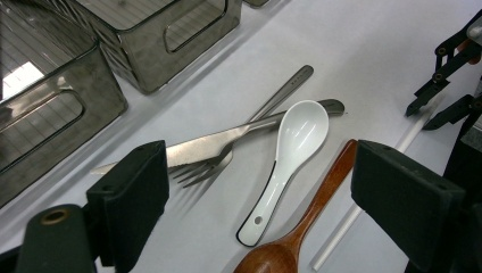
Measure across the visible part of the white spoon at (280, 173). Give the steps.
True size ≈ 13.5 cm
Endpoints: (245, 245), (317, 102)
Apparent size = √((317 − 245)² + (245 − 102)²) = 160 px
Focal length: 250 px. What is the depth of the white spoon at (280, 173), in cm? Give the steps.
Depth = focal length × true size ÷ apparent size = 250 × 13.5 ÷ 160 = 21.1 cm
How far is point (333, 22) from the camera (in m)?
0.315
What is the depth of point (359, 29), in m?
0.313
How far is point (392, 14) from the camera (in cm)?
33.3
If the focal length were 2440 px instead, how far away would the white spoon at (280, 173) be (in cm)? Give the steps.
Depth = focal length × true size ÷ apparent size = 2440 × 13.5 ÷ 160 = 205.9 cm
